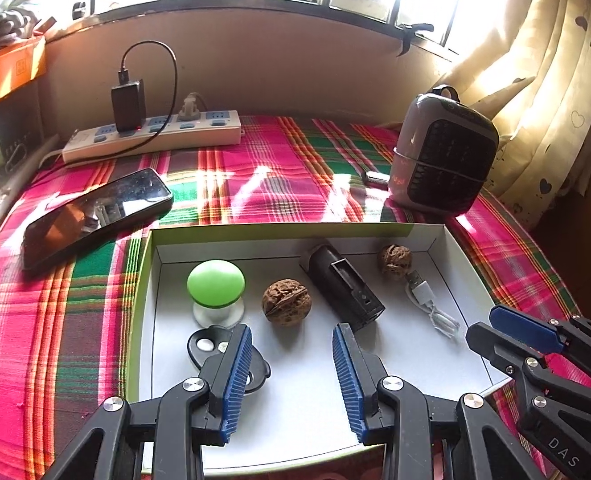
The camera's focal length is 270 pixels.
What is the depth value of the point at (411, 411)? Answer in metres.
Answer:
0.061 metres.
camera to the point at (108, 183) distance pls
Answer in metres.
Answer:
0.236 metres.
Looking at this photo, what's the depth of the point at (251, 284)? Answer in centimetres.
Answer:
18.9 centimetres.
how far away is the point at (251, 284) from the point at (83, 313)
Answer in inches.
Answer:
5.1 inches.
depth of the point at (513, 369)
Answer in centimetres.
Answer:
9.7 centimetres.
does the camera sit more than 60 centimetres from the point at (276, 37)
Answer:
No.
